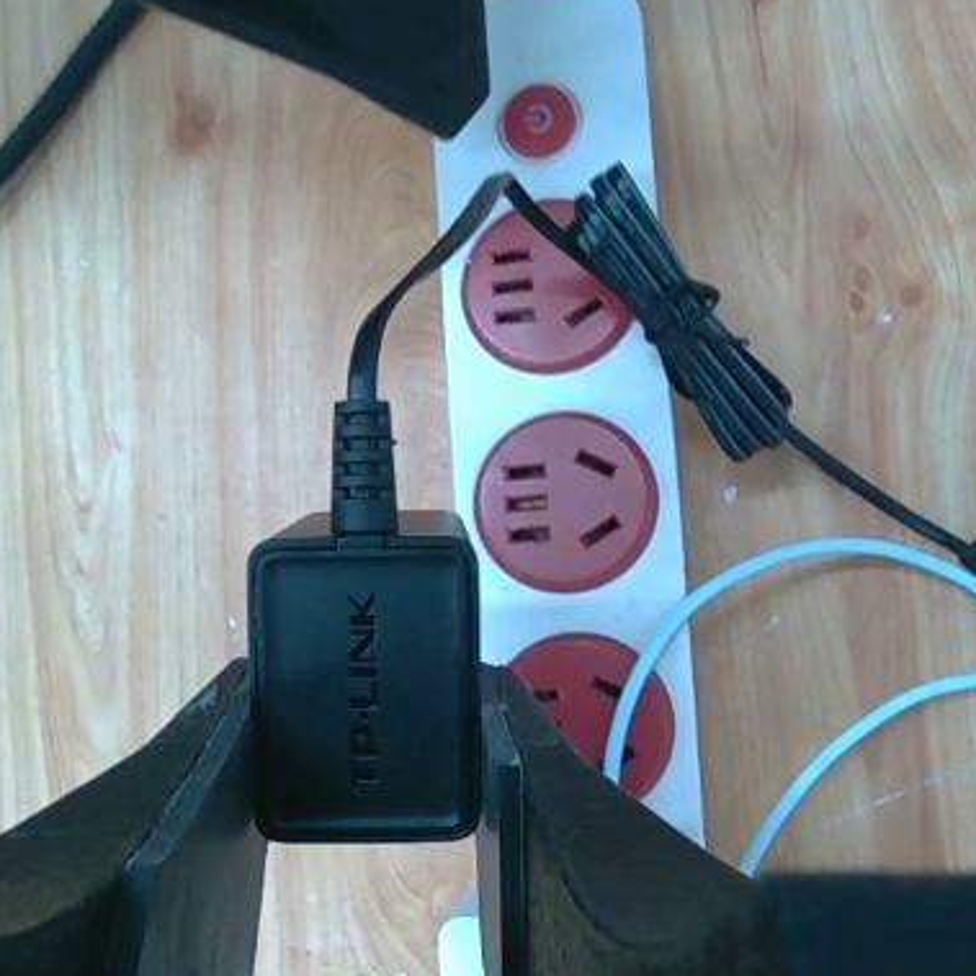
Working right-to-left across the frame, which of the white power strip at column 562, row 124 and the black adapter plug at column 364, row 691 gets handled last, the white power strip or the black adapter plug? The black adapter plug.
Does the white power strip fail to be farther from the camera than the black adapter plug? No.
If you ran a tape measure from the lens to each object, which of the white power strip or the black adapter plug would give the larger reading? The white power strip.
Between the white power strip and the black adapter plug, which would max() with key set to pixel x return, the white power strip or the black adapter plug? The white power strip.
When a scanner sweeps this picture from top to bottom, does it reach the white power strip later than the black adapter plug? No.
